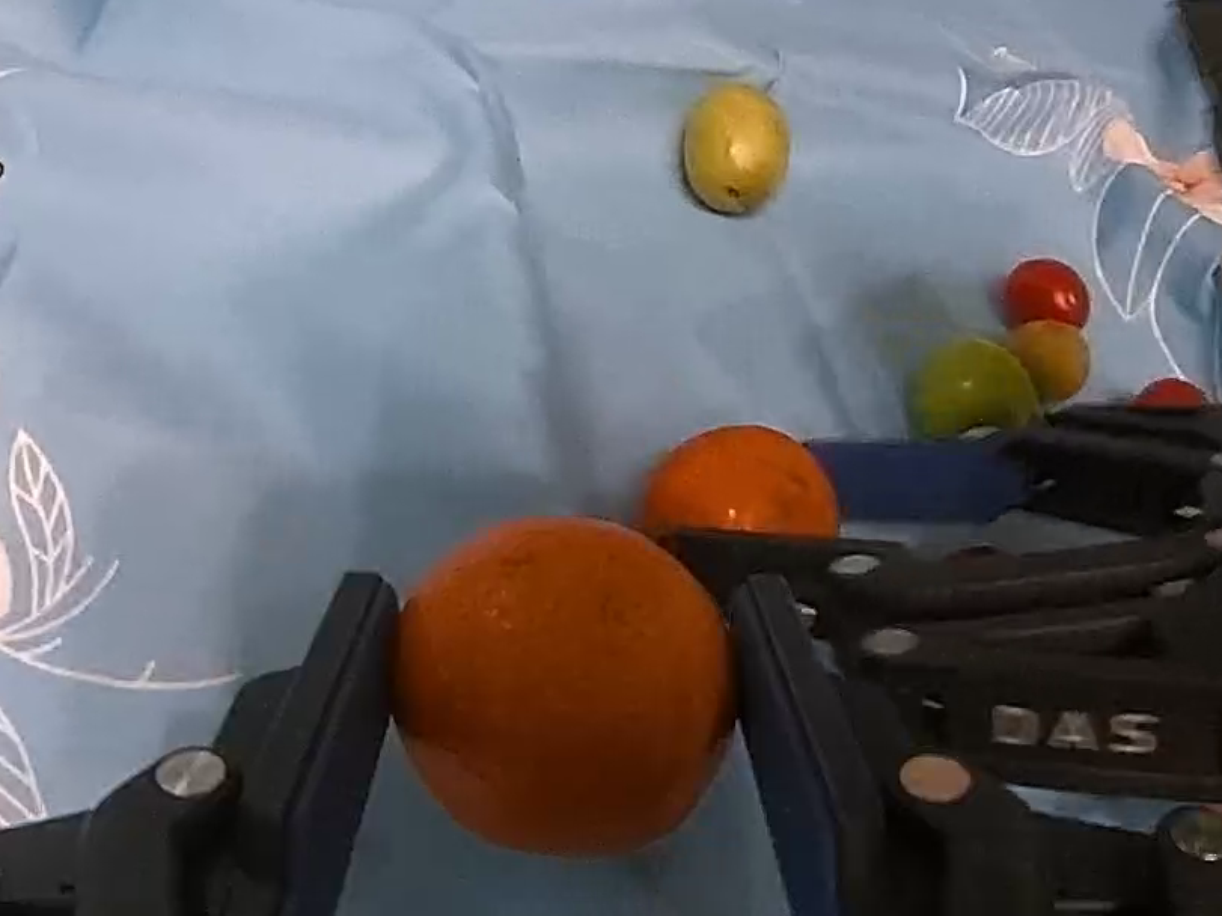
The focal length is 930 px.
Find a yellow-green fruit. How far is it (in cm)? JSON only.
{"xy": [736, 133], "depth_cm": 26.9}
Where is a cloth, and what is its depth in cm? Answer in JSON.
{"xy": [291, 45], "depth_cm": 25.2}
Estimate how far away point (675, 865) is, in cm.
15.2
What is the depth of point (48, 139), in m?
0.225
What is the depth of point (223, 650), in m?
0.163
